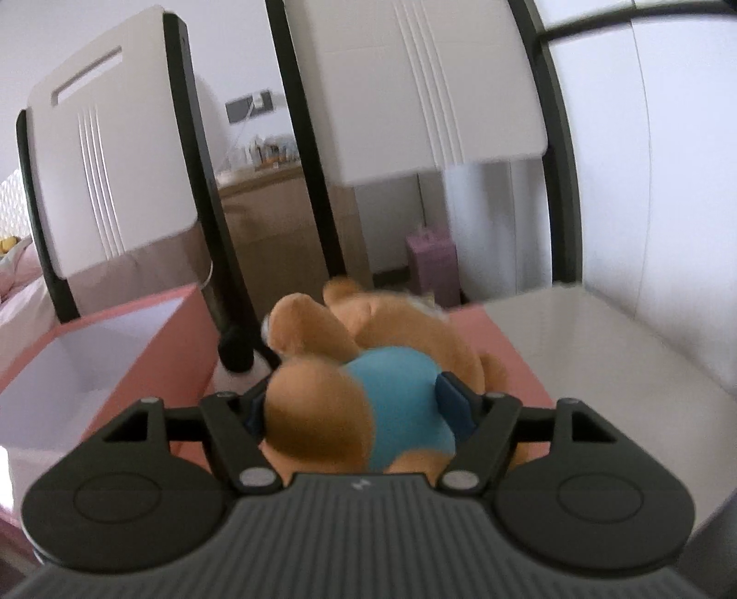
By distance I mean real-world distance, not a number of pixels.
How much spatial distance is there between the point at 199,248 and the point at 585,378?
103.8 cm

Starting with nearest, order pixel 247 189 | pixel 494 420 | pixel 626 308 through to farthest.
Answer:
pixel 494 420
pixel 626 308
pixel 247 189

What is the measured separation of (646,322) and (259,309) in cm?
88.4

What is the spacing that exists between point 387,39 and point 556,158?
0.851 ft

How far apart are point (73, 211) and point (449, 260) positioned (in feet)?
3.238

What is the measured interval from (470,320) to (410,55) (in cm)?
31.0

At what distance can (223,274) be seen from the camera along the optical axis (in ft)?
1.306

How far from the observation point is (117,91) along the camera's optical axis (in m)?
0.307

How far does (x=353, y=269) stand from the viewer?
0.939m

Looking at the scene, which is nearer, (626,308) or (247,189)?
(626,308)

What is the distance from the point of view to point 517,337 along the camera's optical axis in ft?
1.160

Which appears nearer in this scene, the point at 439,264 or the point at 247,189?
the point at 247,189

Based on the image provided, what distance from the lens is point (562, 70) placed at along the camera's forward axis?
317mm

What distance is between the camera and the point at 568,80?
31.7cm

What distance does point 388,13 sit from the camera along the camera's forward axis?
0.306m

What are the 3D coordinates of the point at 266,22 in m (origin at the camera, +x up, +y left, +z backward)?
(1.011, 0.339, -0.933)

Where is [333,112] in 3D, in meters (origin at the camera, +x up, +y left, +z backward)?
(0.207, 0.028, -0.346)

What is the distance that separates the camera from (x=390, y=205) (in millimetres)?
1287

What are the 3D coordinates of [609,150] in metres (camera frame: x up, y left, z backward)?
(0.172, -0.294, -0.298)

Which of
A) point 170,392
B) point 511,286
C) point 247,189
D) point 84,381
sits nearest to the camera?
point 170,392

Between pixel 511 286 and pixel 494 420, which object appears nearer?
pixel 494 420

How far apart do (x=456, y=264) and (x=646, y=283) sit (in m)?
0.779

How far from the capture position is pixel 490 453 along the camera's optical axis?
0.203ft
